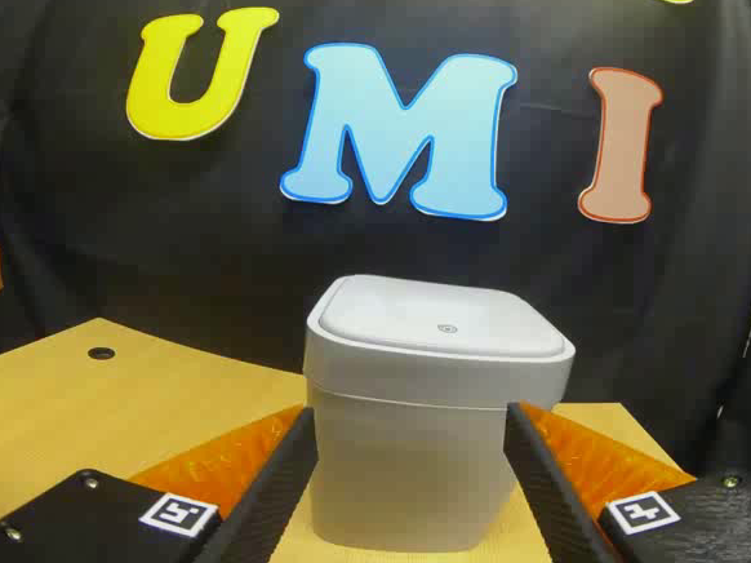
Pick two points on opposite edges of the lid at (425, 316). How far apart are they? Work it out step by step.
Actual span ≈ 18.9 cm
Opposite edges: (324, 305), (557, 332)
Apparent span = √((557 − 324)² + (332 − 305)²) = 235 px
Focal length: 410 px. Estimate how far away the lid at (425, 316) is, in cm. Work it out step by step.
Distance = focal length × actual span / apparent span = 410 × 18.9 / 235 = 33.0 cm
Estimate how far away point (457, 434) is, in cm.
26.4
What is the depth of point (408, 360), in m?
0.252
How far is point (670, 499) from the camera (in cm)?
6.1
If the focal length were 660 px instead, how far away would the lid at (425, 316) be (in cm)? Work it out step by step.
Distance = focal length × actual span / apparent span = 660 × 18.9 / 235 = 53.1 cm
